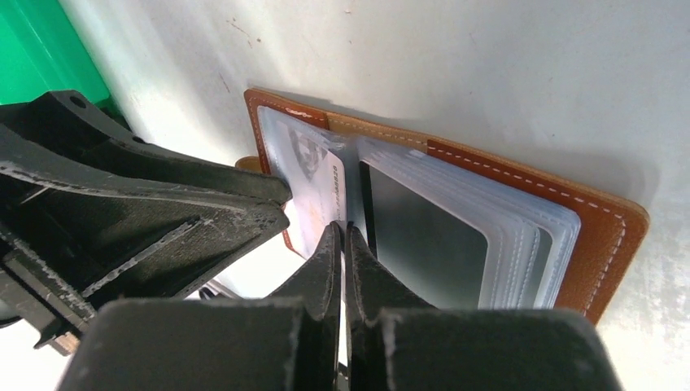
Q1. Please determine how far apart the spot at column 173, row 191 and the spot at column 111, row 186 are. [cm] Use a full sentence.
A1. The segment joining the spot at column 173, row 191 and the spot at column 111, row 186 has a length of 2.1 cm.

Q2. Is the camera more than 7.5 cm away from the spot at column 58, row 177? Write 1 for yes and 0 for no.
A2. 1

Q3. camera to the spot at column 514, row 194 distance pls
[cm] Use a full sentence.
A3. The distance from the camera to the spot at column 514, row 194 comes out to 9.4 cm.

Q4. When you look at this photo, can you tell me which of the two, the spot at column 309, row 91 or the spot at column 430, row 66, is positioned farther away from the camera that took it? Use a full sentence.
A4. Comparing the spot at column 430, row 66 and the spot at column 309, row 91, the more distant object is the spot at column 309, row 91.

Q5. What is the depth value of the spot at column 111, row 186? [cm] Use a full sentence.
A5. The distance between the lens and the spot at column 111, row 186 is 12.8 cm.

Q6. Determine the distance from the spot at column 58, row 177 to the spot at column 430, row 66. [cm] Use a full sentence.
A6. The 3D distance between the spot at column 58, row 177 and the spot at column 430, row 66 comes to 13.0 cm.

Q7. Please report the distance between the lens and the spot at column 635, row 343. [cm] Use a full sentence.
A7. The spot at column 635, row 343 sits 9.7 cm from the camera.

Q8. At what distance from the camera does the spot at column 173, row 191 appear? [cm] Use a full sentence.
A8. From the lens, the spot at column 173, row 191 is about 13.6 cm away.

